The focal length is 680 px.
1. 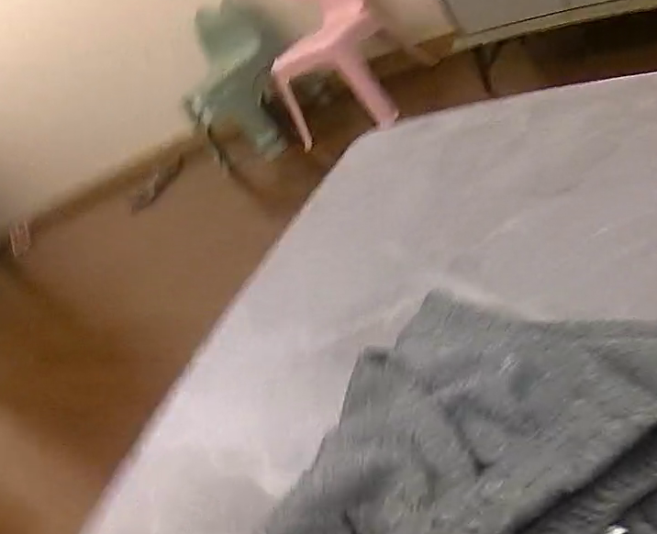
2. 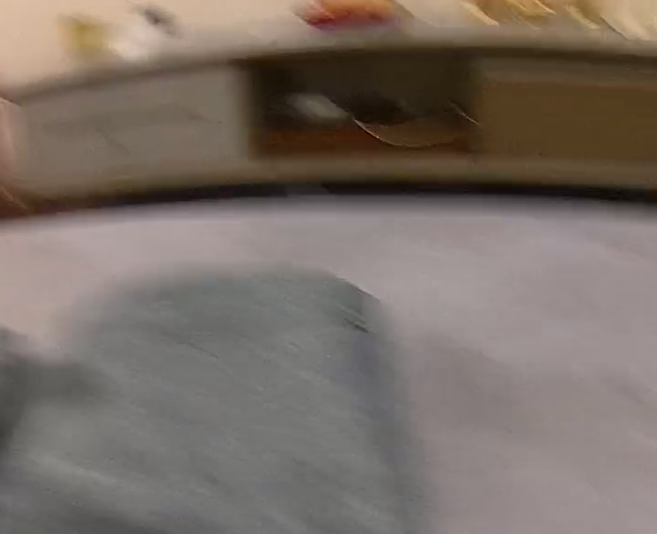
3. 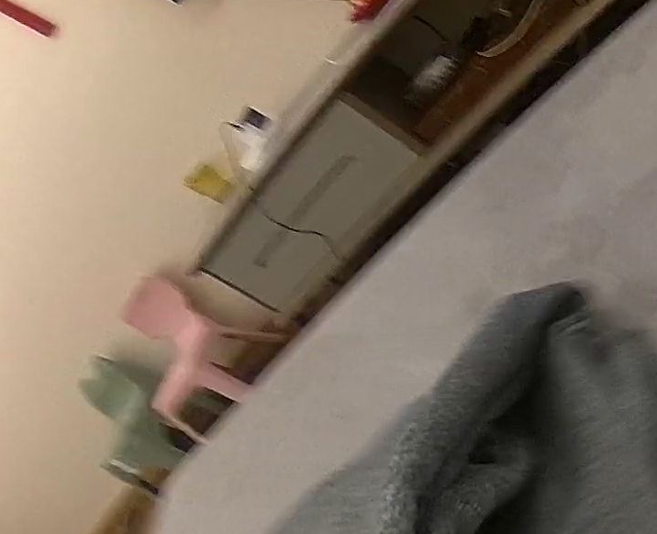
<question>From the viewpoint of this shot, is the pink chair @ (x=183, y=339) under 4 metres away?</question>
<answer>Yes.</answer>
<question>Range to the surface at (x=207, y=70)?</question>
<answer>1.88 metres.</answer>
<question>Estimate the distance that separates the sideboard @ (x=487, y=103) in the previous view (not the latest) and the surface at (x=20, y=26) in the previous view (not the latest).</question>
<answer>1.44 metres.</answer>
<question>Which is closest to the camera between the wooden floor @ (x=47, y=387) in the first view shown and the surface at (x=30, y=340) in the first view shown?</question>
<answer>The wooden floor @ (x=47, y=387) in the first view shown.</answer>
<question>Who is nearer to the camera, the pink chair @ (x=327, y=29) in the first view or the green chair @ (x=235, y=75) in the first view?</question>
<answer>The pink chair.</answer>
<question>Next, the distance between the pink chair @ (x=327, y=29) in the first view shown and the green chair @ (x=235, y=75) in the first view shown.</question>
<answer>0.44 metres.</answer>
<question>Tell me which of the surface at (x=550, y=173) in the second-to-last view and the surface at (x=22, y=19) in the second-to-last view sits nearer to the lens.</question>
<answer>The surface at (x=550, y=173) in the second-to-last view.</answer>
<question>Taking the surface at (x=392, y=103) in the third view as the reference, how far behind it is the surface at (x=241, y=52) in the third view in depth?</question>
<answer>0.26 metres.</answer>
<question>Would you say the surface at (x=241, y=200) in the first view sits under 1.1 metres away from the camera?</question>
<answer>No.</answer>
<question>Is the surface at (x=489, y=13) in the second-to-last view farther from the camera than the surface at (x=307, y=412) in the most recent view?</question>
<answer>Yes.</answer>
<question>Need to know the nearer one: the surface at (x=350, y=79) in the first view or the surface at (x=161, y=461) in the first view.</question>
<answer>The surface at (x=161, y=461) in the first view.</answer>
